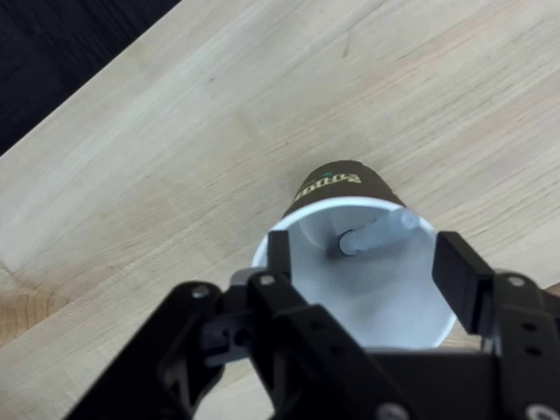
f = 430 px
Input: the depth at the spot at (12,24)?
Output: The spot at (12,24) sits about 111.2 centimetres away.
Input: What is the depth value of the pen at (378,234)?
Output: It's 25.4 centimetres away.
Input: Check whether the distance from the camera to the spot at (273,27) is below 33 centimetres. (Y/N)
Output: Y
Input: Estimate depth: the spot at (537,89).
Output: About 24.1 centimetres from the camera.
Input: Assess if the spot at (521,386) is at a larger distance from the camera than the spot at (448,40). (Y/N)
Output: N
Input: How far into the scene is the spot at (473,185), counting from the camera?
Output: It's about 26.5 centimetres away.
